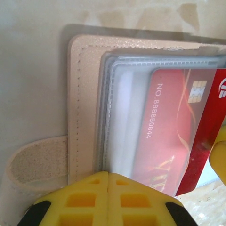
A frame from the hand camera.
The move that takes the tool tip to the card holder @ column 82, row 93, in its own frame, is 10mm left, 48mm up and 2mm back.
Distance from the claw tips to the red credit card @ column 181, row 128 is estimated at 46mm.
